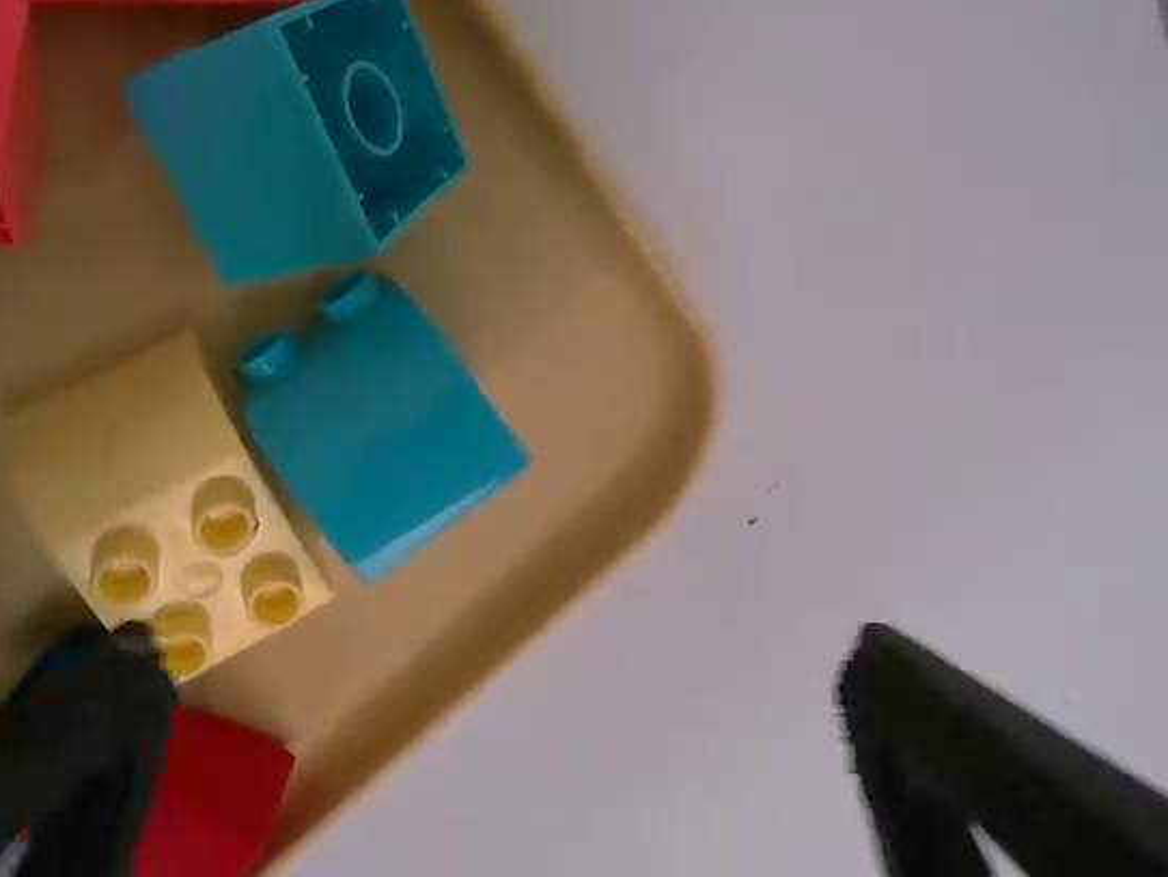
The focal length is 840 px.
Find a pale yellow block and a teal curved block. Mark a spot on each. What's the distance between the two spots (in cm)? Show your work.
Pale yellow block: pixel (149, 505), depth ≈ 12.6 cm
Teal curved block: pixel (302, 134), depth ≈ 10.6 cm
Offset across the image ≈ 5.7 cm
Depth offset = 12.6 - 10.6 = 2.0 cm
Total distance = √(offset across the image² + depth offset²) = √(5.7² + 2.0²) = 6.0 cm
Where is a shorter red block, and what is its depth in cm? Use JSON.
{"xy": [223, 785], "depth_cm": 14.9}
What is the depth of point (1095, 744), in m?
0.281
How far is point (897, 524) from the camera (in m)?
0.212
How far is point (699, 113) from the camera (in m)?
0.157
